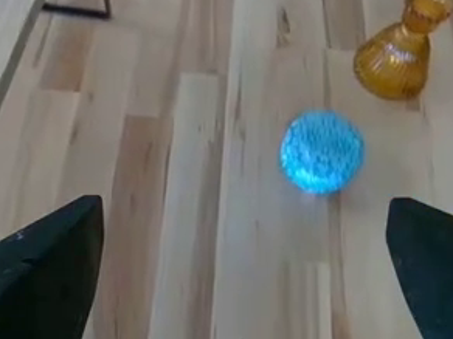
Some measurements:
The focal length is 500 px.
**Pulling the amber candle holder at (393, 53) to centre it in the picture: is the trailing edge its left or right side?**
right

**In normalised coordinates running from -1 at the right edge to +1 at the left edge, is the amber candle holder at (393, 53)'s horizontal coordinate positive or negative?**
negative

